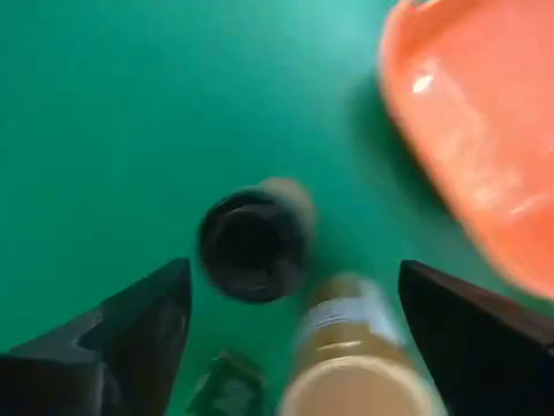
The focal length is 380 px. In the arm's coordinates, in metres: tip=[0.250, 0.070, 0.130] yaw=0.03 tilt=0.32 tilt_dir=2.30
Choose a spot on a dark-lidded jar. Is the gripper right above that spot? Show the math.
Dark-lidded jar: at (253, 242)
Spot straight below the gripper: (308, 253)
Error right in the image ≈ -0.020 m
Error up in the image ≈ 0.005 m
Image right, in the arm's axes = (cos(yaw), sin(yaw)) = (cos(0.03), sin(0.03)) = (1.000, 0.030)
Image up, in the arm's axes = (-sin(yaw), cos(yaw)) = (-0.030, 1.000)
Move = error right * image right + error up * image up = -0.020 * (1.000, 0.030) + 0.005 * (-0.030, 1.000) = (-0.020, 0.004) m
Target = tip + move = (0.250, 0.070) + (-0.020, 0.004) = (0.230, 0.074) m
Distance to move = sqrt((-0.020)^2 + 0.004^2) = 0.02040 m
Lined up (within 0.02 m)? 0.02040 >= 0.02, so no
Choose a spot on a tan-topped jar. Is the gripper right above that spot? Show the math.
Tan-topped jar: at (352, 358)
Spot straight below the gripper: (308, 253)
Error right in the image ≈ 0.017 m
Error up in the image ≈ -0.038 m
Image right, in the arm's axes = (cos(yaw), sin(yaw)) = (cos(0.03), sin(0.03)) = (1.000, 0.030)
Image up, in the arm's axes = (-sin(yaw), cos(yaw)) = (-0.030, 1.000)
Move = error right * image right + error up * image up = 0.017 * (1.000, 0.030) + (-0.038) * (-0.030, 1.000) = (0.018, -0.037) m
Target = tip + move = (0.250, 0.070) + (0.018, -0.037) = (0.268, 0.033) m
Distance to move = sqrt(0.018^2 + (-0.037)^2) = 0.041 m
Lined up (within 0.02 m)? 0.041 >= 0.02, so no
